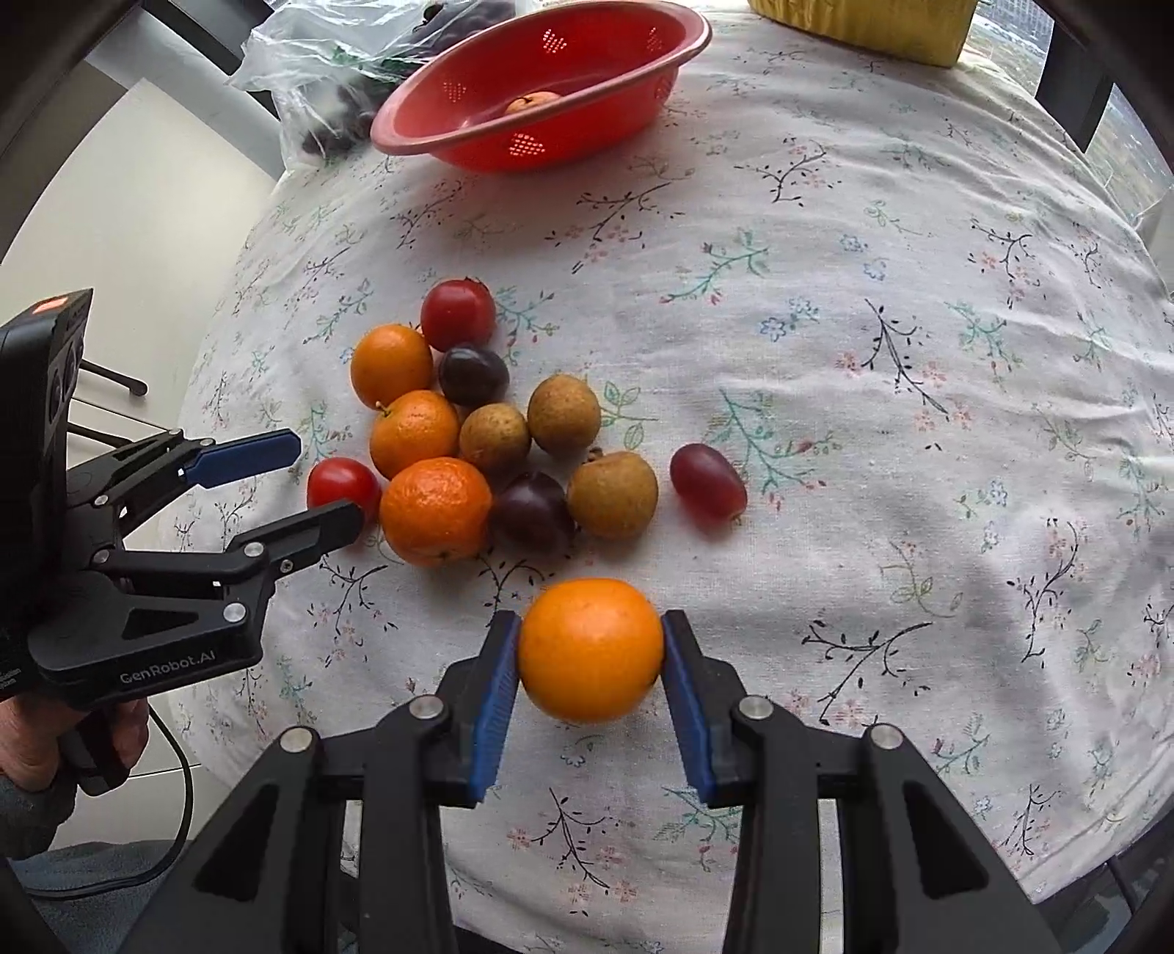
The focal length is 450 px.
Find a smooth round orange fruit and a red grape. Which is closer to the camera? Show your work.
Smooth round orange fruit: pixel (590, 650), depth ≈ 9.9 cm
Red grape: pixel (707, 480), depth ≈ 13.0 cm
Comparison: 9.9 < 13.0
Closer to the camera: smooth round orange fruit
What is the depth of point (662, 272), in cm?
16.0
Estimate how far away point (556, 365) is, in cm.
16.6
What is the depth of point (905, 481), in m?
0.121
